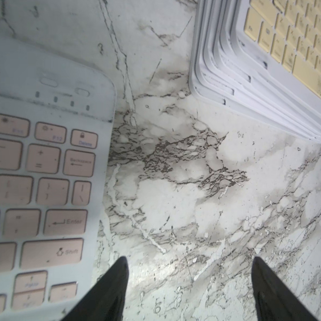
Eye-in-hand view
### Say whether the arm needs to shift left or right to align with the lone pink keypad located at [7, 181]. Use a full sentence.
Horizontally, the lone pink keypad located at [7, 181] is offset from the gripper to the left.

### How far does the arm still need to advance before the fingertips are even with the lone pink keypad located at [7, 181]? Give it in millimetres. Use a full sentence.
Along the tool axis, the lone pink keypad located at [7, 181] sits beyond the tool tip by 16 mm.

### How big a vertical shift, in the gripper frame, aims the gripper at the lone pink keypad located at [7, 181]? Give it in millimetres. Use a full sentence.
The up/down offset of the lone pink keypad located at [7, 181] from the tool axis, in the gripper's own frame, is 38 mm up.

